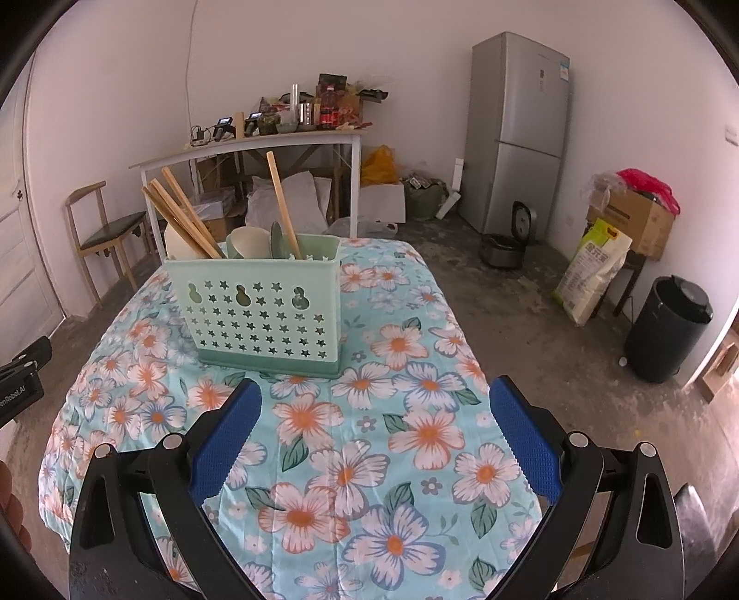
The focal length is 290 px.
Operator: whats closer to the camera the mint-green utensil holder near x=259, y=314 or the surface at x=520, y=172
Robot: The mint-green utensil holder near x=259, y=314
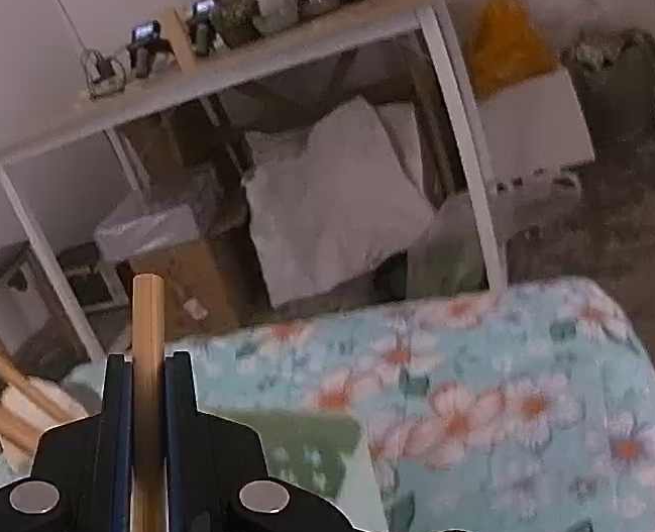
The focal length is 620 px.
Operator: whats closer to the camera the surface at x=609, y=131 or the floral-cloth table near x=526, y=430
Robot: The floral-cloth table near x=526, y=430
